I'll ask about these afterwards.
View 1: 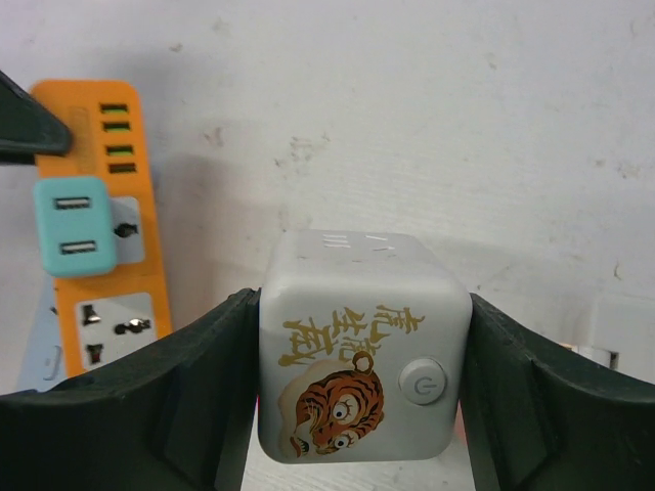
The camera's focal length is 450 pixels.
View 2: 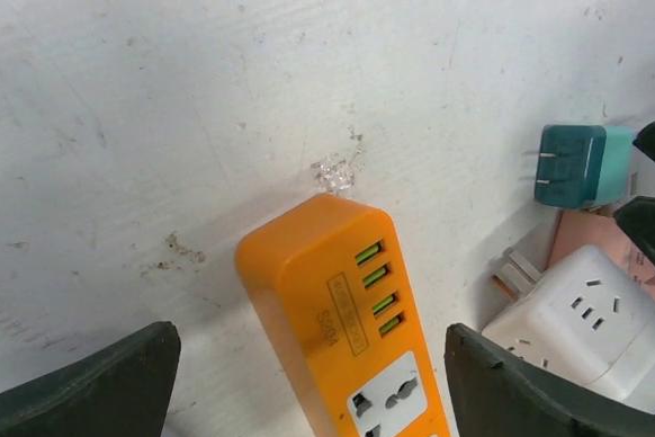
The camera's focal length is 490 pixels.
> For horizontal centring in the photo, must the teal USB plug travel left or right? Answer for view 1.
Right.
